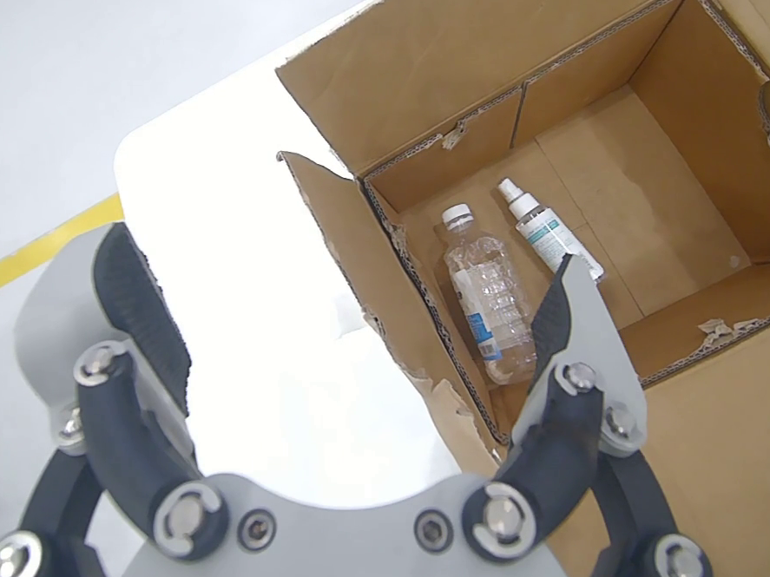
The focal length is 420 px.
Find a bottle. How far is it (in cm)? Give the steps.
Location: (486, 283)
Opposite edges: (456, 204), (522, 381)
Apparent size = √((522 − 456)² + (381 − 204)²) = 189 px
Actual size ≈ 18.5 cm
Depth = focal length × actual size / apparent size = 420 × 18.5 / 189 = 41.1 cm
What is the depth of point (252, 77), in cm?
57.8
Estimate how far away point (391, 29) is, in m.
0.26
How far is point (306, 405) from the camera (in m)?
0.50
